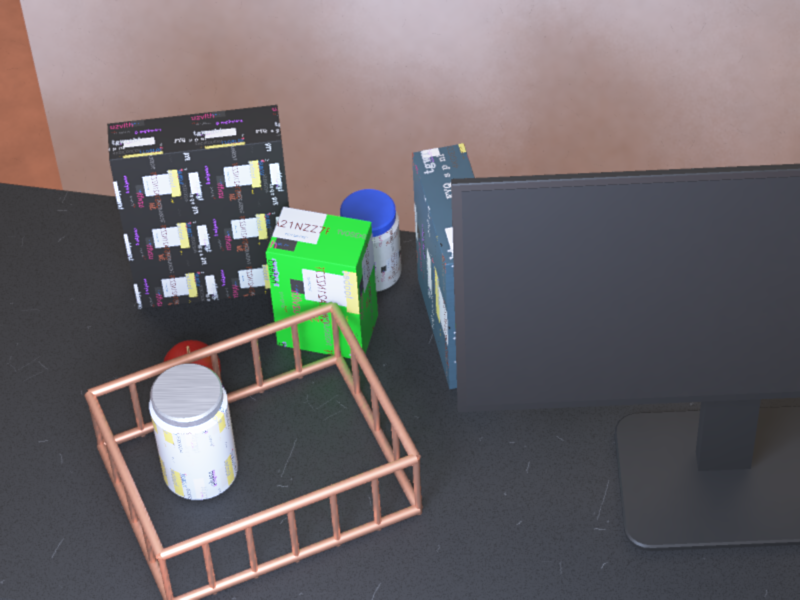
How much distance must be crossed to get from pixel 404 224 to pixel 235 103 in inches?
11.88

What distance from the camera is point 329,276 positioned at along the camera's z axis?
2.444 m

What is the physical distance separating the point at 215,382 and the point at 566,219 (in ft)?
1.494

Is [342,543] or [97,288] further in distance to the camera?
[97,288]

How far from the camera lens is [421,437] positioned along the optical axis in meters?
2.480

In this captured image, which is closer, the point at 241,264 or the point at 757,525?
the point at 757,525

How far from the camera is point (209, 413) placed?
2.335 meters

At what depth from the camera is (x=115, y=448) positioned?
235.8 centimetres

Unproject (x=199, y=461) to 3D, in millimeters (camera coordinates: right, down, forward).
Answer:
(-205, 165, 2380)

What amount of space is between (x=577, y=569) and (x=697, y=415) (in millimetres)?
228

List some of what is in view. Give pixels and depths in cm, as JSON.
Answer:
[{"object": "box", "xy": [322, 276], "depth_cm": 244.7}]

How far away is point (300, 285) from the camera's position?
2469 mm

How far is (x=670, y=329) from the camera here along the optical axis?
2.222 meters

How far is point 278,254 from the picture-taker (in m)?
2.437

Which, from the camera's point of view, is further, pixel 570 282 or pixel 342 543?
pixel 342 543

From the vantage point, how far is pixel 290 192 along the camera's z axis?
10.483 ft

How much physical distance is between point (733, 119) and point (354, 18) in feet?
1.616

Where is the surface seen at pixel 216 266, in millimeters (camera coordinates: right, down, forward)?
(-202, -37, 2563)
